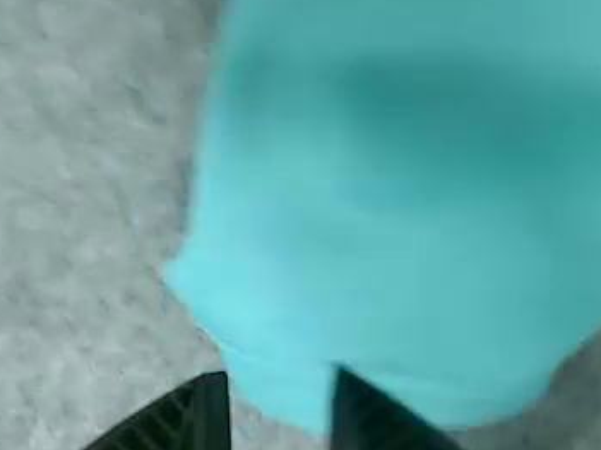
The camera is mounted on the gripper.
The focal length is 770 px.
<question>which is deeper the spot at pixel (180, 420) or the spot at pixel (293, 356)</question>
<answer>spot at pixel (293, 356)</answer>
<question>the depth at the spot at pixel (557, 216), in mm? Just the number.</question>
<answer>210</answer>
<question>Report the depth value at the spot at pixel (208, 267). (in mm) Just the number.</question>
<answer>217</answer>
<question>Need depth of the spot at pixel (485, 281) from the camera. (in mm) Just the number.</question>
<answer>216</answer>
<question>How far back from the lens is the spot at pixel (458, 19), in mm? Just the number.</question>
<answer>200</answer>
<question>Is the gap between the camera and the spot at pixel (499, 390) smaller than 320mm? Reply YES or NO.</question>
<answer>YES</answer>
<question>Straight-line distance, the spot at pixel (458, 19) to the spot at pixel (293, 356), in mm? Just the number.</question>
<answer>101</answer>
